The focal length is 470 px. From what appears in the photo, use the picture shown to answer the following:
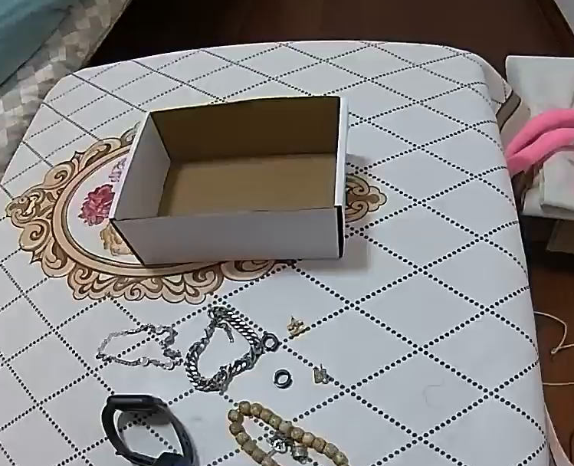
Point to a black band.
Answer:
(133, 427)

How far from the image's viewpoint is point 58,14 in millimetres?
652

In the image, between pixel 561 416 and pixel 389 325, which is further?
pixel 561 416

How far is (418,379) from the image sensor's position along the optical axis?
1.061 ft

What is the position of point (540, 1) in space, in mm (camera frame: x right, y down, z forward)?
(810, -862, 1344)

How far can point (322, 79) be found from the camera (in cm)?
51.6

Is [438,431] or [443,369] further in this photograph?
[443,369]

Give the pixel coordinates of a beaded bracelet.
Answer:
[289,450]

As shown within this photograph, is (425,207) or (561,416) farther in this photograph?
(561,416)

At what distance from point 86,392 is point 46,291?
0.116 m

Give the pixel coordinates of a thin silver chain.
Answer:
(137,346)

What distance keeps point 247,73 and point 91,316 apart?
1.039ft

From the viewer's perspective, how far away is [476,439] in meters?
0.292

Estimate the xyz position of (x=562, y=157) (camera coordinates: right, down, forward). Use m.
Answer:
(0.473, -0.153, 0.730)

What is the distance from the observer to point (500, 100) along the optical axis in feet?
1.810

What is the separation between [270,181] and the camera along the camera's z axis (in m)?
0.438

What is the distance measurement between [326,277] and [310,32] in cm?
114.3

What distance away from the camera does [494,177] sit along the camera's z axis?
41.3cm

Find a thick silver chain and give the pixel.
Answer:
(216, 356)

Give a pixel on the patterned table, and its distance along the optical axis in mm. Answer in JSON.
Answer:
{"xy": [436, 300], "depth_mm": 355}

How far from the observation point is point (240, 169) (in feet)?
1.478

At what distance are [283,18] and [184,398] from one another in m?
1.317

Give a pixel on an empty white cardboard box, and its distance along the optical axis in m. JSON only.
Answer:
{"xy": [237, 184], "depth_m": 0.442}
